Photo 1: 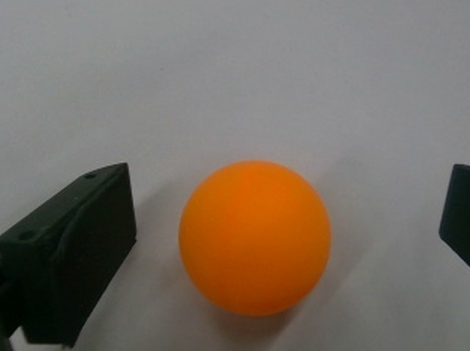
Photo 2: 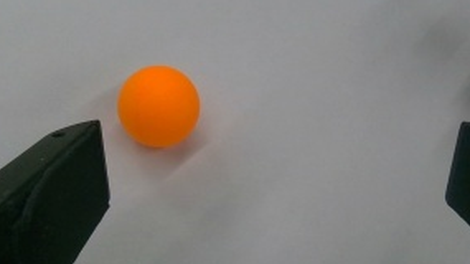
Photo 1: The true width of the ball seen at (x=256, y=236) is 3.9 centimetres.
